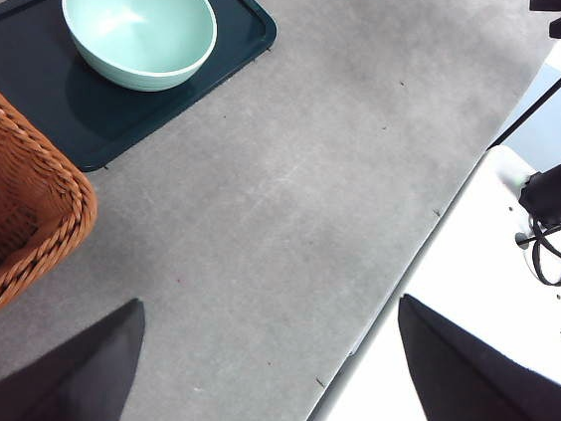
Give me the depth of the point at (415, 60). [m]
0.551 meters
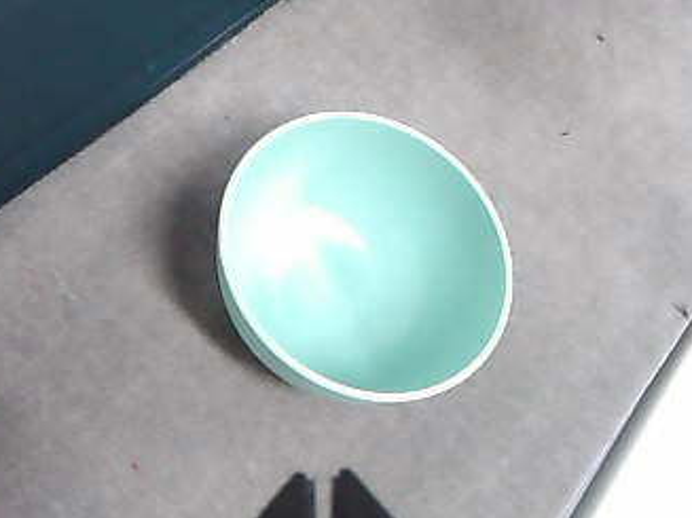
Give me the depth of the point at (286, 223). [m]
0.422 meters
